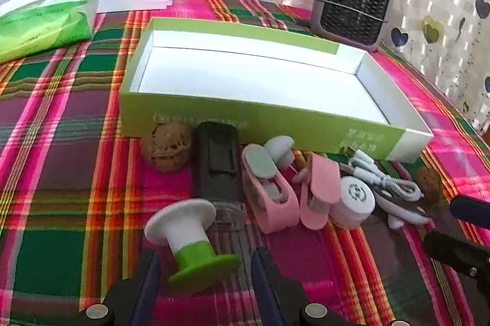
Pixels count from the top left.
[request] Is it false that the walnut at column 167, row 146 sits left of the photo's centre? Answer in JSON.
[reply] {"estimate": "no"}
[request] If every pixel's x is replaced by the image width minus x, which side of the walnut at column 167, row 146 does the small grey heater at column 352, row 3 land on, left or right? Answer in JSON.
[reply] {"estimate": "left"}
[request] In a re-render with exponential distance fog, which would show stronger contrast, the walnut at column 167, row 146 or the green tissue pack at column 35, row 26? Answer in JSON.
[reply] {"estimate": "the walnut"}
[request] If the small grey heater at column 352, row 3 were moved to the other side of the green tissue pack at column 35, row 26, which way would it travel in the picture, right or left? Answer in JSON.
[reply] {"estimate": "left"}
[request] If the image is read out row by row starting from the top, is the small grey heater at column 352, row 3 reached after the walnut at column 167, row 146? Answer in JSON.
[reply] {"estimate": "no"}
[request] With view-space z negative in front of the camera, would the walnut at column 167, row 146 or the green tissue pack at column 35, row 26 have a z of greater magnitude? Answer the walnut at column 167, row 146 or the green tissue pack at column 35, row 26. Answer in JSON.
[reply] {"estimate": "the green tissue pack"}
